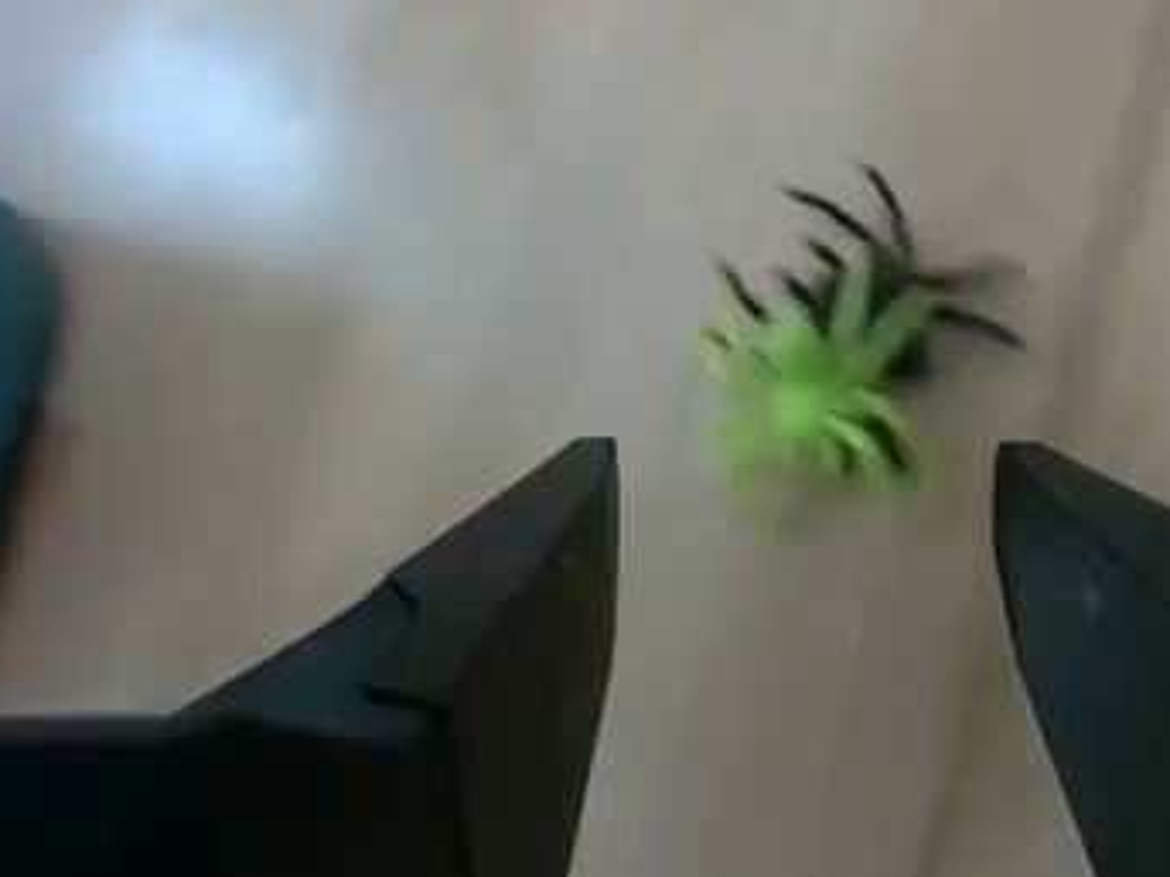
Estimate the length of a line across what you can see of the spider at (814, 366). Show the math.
Actual span: about 3.3 cm
Edge pixels: (728, 464), (916, 253)
Span in the image = sqrt((916 - 728)^2 + (464 - 253)^2) = 283 px
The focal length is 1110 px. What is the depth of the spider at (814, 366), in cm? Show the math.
Distance from the camera = focal length * actual span / span in the image = 1110 * 3.3 / 283 = 12.9 cm
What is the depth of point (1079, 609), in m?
0.083
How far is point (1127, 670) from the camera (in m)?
0.076
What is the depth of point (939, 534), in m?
0.122
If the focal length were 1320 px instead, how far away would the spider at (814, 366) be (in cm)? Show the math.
Distance from the camera = focal length * actual span / span in the image = 1320 * 3.3 / 283 = 15.4 cm
